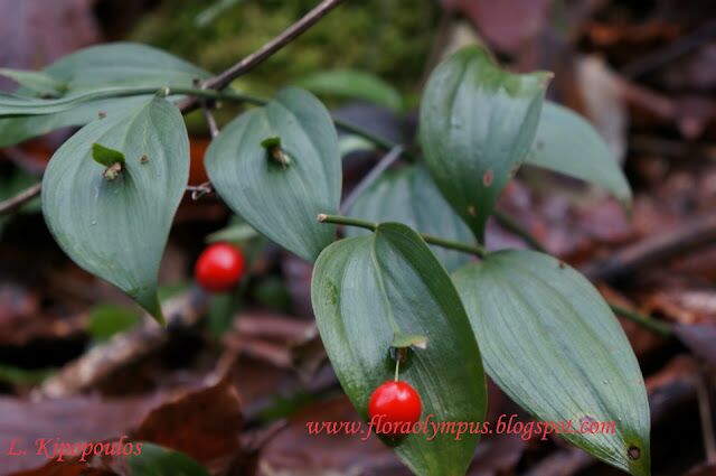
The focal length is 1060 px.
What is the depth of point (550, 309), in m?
0.27
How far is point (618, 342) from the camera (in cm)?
26.0
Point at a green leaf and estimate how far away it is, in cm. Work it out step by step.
Position in the image: (124, 201)
Endpoints: (106, 279), (144, 100)
Apparent span = sqrt((144 - 106)^2 + (279 - 100)^2) = 183 px
Actual span ≈ 4.2 cm
Depth = focal length * actual span / apparent span = 1060 * 4.2 / 183 = 24.3 cm
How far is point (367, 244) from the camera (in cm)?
25.9
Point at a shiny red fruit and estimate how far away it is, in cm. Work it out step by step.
Position in the image: (395, 403)
Endpoints: (370, 400), (422, 406)
Apparent span = sqrt((422 - 370)^2 + (406 - 400)^2) = 52 px
Actual span ≈ 1.1 cm
Depth = focal length * actual span / apparent span = 1060 * 1.1 / 52 = 22.4 cm
